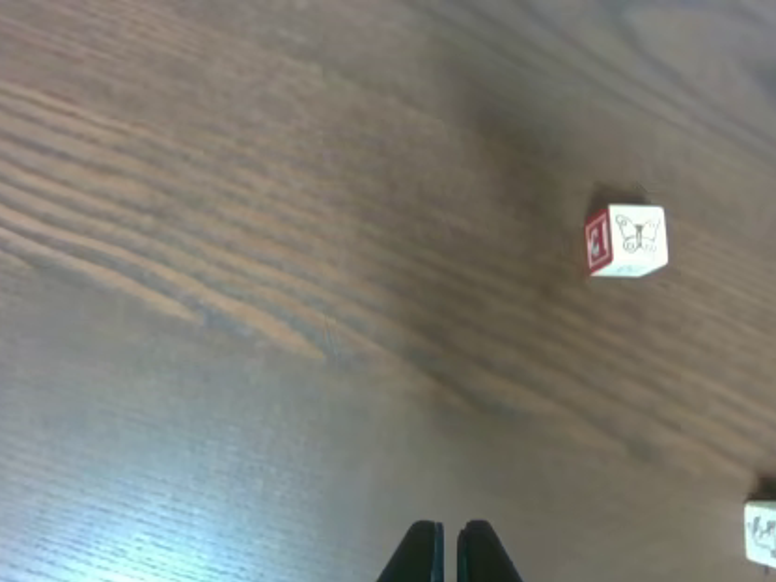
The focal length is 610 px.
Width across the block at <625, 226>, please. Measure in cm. I'd estimate 4 centimeters.
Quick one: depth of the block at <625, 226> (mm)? The camera is 300 millimeters from the block at <625, 226>.
